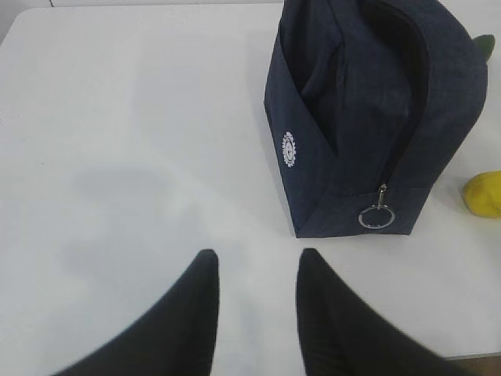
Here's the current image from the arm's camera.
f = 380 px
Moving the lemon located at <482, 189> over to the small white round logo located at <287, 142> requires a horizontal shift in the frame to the left.
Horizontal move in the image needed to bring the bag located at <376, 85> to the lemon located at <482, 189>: right.
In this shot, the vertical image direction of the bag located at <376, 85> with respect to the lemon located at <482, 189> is up.
